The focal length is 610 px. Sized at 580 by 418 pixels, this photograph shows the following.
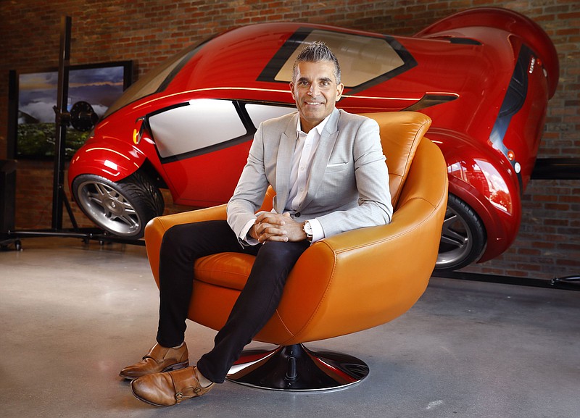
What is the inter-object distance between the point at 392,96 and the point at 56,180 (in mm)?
2961

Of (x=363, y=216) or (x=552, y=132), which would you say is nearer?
(x=363, y=216)

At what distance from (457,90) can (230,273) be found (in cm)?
190

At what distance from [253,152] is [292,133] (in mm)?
162

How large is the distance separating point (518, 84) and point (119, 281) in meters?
2.54

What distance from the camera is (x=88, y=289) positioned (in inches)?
136

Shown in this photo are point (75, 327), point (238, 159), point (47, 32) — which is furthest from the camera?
point (47, 32)

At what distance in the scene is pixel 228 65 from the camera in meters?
3.83

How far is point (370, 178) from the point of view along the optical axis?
6.08 ft

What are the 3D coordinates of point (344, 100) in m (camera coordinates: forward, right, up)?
(3.47, 0.31, 0.61)

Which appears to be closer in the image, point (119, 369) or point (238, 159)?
point (119, 369)

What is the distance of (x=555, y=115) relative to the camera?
13.9 feet

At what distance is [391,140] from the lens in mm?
2164

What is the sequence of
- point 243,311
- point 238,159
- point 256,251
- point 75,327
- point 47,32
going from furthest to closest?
point 47,32
point 238,159
point 75,327
point 256,251
point 243,311

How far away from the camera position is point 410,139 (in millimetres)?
2141

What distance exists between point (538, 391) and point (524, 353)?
1.56 ft

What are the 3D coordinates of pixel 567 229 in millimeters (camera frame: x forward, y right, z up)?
(4238, 1912, -140)

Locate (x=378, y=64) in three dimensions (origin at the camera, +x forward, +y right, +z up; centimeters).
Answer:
(346, 50, 82)

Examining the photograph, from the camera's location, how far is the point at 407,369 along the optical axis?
220 cm

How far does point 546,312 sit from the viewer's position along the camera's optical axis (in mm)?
3260

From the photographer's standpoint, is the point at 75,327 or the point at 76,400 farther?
the point at 75,327

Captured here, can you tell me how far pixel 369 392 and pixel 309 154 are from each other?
778mm

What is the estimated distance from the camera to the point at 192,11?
5.88 m
